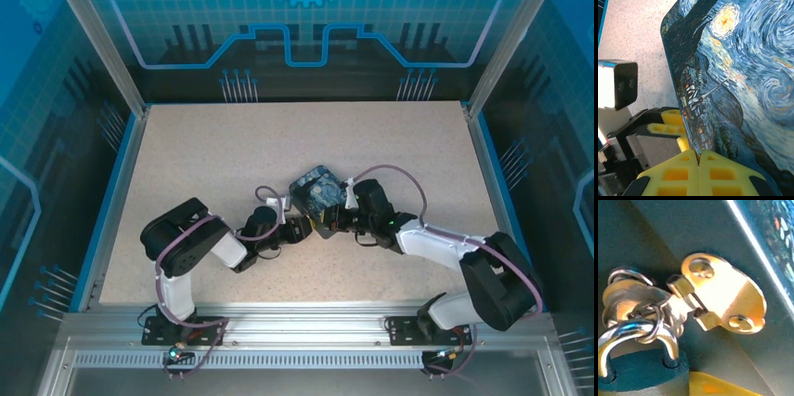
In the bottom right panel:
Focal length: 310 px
lens-to-padlock at 643,380 distance (inches):
2.9
the spot at pixel 701,329 to the padlock at 643,380 straight line (inches):
0.7
the spot at pixel 685,297 z distance from camera (inches):
2.6
the spot at pixel 720,393 z distance from camera (inches):
3.2
the spot at pixel 701,329 camera distance (inches):
3.0
